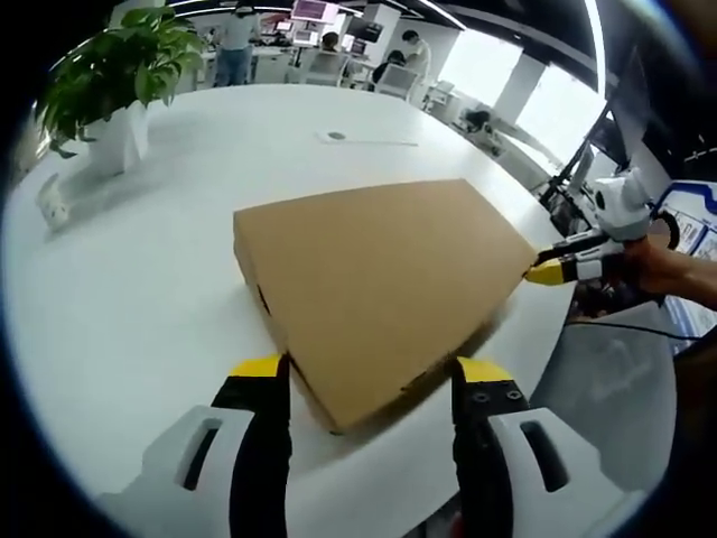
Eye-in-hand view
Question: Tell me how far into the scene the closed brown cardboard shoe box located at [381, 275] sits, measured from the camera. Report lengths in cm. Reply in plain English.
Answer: 15.0 centimeters or so.

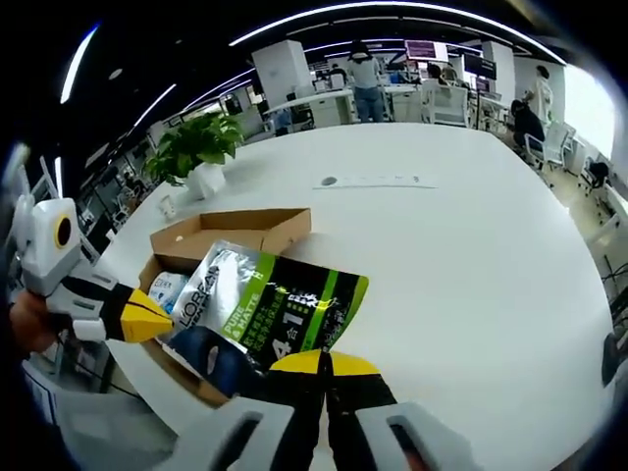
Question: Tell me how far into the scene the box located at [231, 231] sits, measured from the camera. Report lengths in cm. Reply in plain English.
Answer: 40.4 centimeters or so.

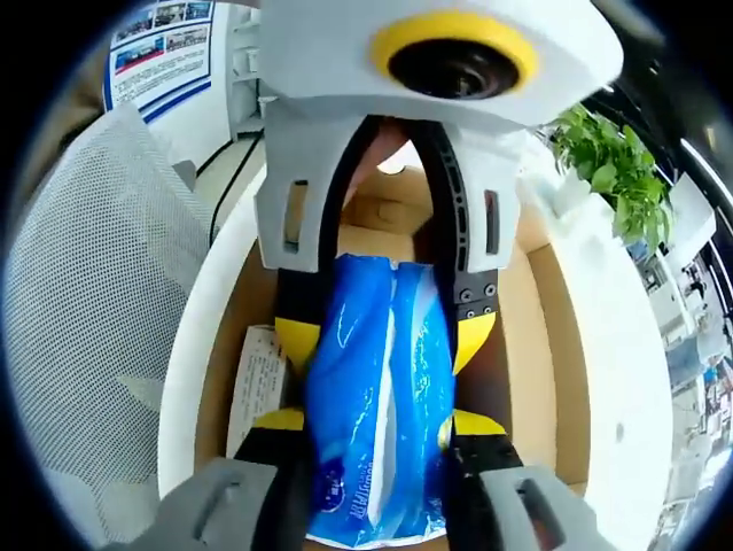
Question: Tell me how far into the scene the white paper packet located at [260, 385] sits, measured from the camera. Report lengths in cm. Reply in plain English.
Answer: 11.0 centimeters or so.

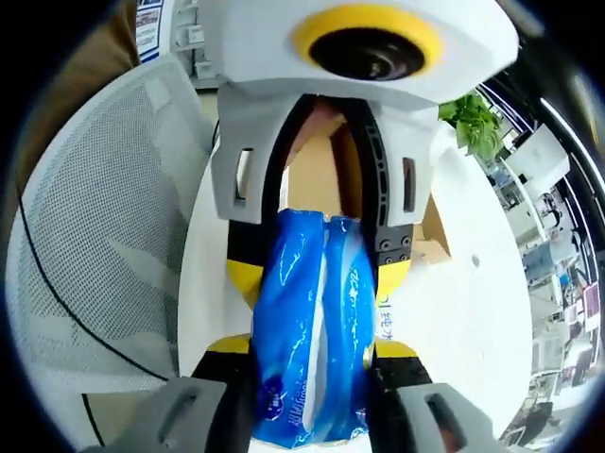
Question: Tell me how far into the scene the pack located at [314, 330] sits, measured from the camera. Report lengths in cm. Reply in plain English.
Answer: 8.0 centimeters or so.

